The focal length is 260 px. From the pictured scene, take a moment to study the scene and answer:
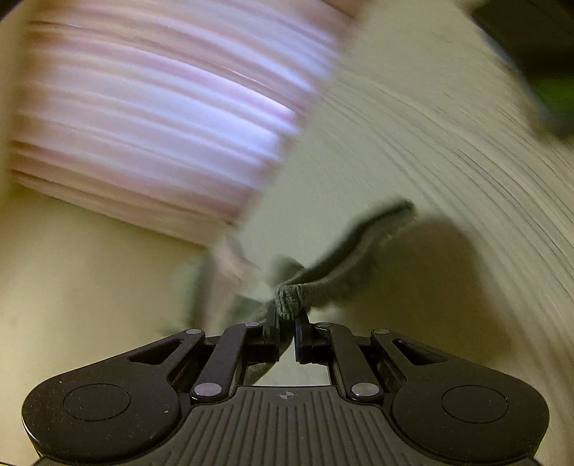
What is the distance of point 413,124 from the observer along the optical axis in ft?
1.517

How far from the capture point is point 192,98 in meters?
1.279

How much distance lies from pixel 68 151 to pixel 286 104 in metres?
1.435

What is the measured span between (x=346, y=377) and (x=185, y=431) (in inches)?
1.61

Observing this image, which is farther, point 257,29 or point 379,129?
point 257,29

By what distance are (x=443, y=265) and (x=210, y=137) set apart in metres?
1.445

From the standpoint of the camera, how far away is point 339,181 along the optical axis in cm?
66.0

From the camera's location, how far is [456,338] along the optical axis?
0.288 meters

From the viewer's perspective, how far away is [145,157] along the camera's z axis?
143.9cm

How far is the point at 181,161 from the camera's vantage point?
59.60 inches

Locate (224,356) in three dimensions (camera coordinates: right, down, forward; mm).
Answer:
(-16, 34, 71)

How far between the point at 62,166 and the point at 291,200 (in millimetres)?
1599

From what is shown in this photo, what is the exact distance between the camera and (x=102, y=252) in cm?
155.3

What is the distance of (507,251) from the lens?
0.835 feet

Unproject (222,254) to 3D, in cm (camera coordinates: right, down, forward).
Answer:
(-25.7, 6.2, 116.9)

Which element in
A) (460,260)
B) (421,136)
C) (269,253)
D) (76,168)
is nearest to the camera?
(460,260)

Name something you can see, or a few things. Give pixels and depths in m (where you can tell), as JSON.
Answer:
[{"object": "grey-green garment", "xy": [344, 258]}, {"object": "striped bed", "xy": [448, 143], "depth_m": 0.377}]
